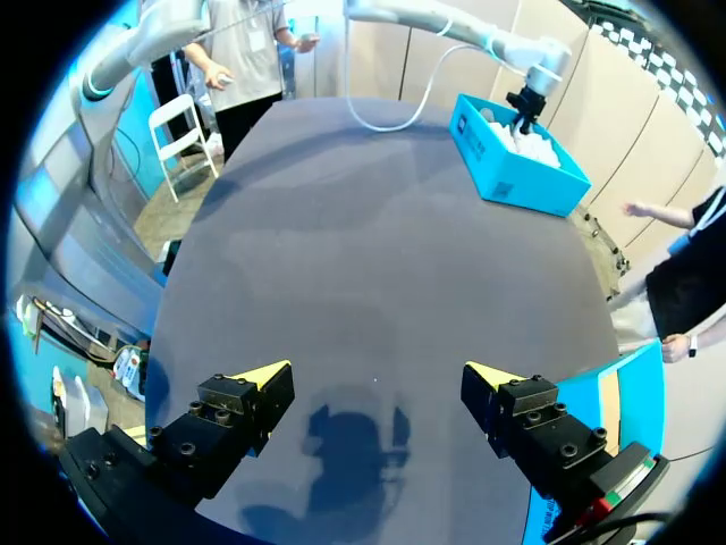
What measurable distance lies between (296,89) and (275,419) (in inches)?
98.50

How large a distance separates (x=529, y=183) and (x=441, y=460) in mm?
553

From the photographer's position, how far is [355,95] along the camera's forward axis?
5.251ft

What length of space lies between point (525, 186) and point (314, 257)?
473 millimetres

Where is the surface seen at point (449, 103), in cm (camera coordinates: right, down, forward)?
(55.2, -137.6, 145.0)

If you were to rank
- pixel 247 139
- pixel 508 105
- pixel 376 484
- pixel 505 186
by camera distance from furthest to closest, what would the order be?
pixel 508 105, pixel 247 139, pixel 505 186, pixel 376 484

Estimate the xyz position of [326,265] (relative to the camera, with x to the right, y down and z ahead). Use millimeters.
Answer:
(-84, -22, 371)

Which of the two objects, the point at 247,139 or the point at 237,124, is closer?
the point at 247,139

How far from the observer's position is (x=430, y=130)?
635 millimetres

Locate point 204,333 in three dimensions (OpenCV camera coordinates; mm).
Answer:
(-273, 84, 294)

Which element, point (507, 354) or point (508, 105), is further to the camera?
point (508, 105)

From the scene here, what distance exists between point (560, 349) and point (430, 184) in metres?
0.433

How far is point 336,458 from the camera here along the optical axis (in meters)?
0.240

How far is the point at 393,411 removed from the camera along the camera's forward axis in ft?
0.911

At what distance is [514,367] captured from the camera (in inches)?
12.40

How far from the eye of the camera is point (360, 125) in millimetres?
608

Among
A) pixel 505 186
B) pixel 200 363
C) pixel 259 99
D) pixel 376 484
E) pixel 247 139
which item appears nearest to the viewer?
pixel 376 484

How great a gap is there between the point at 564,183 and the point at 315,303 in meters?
0.595

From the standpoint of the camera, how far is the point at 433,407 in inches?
11.15

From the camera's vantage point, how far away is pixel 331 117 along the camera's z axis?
2.067ft

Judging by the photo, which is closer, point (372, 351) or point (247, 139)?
point (372, 351)

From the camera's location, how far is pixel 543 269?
414 mm

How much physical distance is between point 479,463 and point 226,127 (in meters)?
1.421
